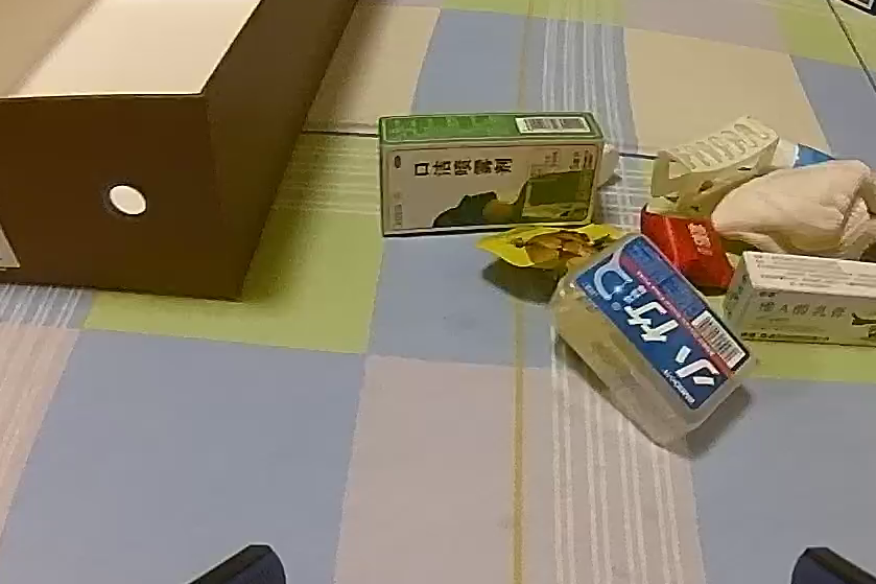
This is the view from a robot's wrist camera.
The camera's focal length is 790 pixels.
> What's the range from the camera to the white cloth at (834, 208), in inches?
About 14.6 in.
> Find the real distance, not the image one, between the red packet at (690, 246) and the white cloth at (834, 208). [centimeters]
I'd say 7.9 cm.
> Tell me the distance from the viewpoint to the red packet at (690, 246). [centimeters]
It's about 36.9 cm away.
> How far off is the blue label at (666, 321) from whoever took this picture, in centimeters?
Maybe 31.6 cm.
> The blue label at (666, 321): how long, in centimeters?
Somewhere around 7.0 cm.
